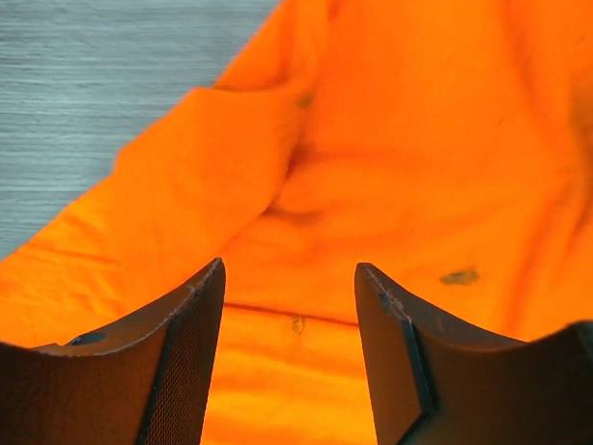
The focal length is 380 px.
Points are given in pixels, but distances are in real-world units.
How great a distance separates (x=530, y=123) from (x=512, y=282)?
0.081 metres

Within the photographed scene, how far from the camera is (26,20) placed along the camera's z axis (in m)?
0.203

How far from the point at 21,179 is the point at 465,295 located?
10.18 inches

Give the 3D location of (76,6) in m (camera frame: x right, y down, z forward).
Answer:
(-0.115, -0.113, 0.198)

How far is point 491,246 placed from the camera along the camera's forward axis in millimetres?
193

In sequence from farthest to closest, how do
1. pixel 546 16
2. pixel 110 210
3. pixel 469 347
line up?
pixel 110 210 > pixel 546 16 > pixel 469 347

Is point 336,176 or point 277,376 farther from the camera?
point 277,376

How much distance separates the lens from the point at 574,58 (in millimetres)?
172

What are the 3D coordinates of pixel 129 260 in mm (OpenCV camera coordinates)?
(-96, 22, 218)

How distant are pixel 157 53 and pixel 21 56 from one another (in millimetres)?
78

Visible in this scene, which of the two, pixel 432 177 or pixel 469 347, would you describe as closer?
pixel 469 347

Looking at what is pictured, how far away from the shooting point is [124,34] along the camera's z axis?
198mm

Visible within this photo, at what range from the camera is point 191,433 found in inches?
3.99

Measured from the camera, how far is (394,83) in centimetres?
18.4

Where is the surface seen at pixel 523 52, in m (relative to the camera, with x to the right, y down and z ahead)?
(0.107, -0.080, 0.175)

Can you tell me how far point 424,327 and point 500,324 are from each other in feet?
0.476

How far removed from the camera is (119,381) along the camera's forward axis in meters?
0.060

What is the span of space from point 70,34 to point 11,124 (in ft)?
0.204

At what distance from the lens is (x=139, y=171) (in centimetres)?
20.7

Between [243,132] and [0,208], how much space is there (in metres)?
0.156

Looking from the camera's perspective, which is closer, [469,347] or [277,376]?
[469,347]

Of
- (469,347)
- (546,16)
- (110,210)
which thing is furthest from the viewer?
(110,210)

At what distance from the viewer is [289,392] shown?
8.73 inches
